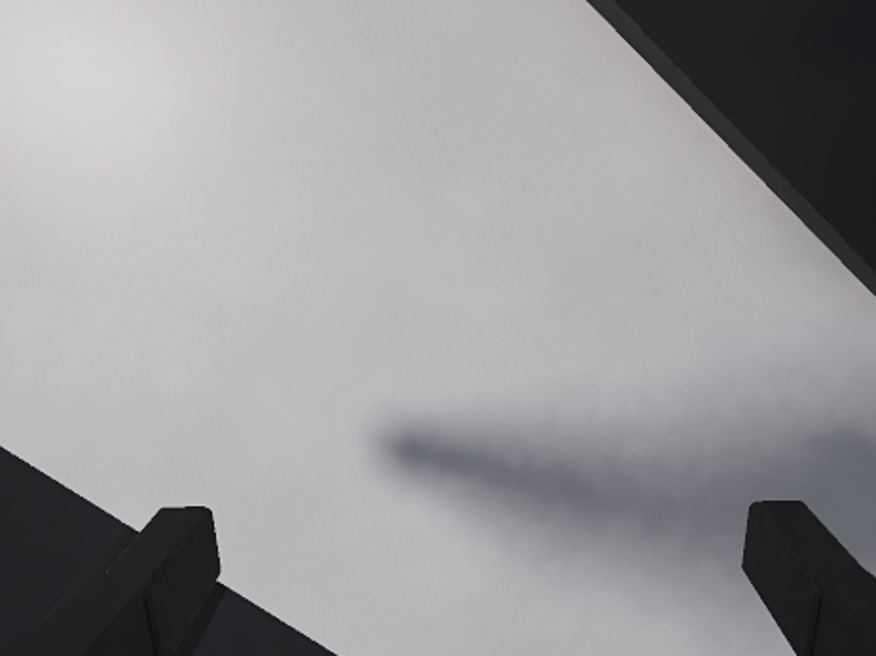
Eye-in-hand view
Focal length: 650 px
The alignment correction needed for the spot at pixel 547,8 in the gripper's own frame is 14 millimeters right and 92 millimeters up.
The spot at pixel 547,8 sits 133 millimeters from the camera.
Measured along the approach axis, the fingertips are short of the spot at pixel 586,317 by 51 millimeters.
The in-plane displacement between the gripper axis and the spot at pixel 586,317 amounts to 26 millimeters right and 26 millimeters up.
